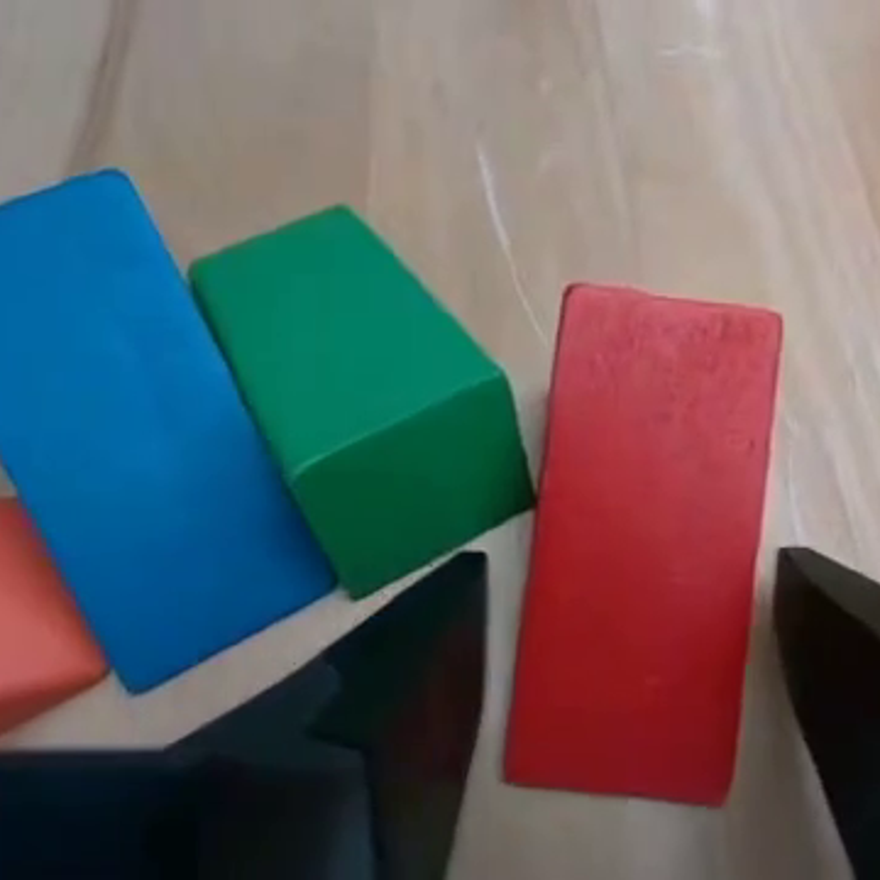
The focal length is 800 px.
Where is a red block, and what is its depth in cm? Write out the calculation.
Location: (624, 729)
Edge pixels: (615, 793), (677, 300)
Size in the image = √((677 − 615)² + (793 − 300)²) = 497 px
True size ≈ 6.0 cm
Depth = focal length × true size / size in the image = 800 × 6.0 / 497 = 9.7 cm
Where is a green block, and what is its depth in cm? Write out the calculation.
Location: (372, 389)
Edge pixels: (264, 436), (465, 335)
Size in the image = √((465 − 264)² + (436 − 335)²) = 225 px
True size ≈ 2.7 cm
Depth = focal length × true size / size in the image = 800 × 2.7 / 225 = 9.6 cm
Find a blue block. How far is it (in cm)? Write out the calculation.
Location: (42, 279)
Edge pixels: (2, 206), (236, 641)
Size in the image = √((236 − 2)² + (641 − 206)²) = 494 px
True size ≈ 6.1 cm
Depth = focal length × true size / size in the image = 800 × 6.1 / 494 = 9.9 cm
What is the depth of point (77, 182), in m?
0.099
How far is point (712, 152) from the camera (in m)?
0.145
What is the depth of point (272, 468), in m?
0.101
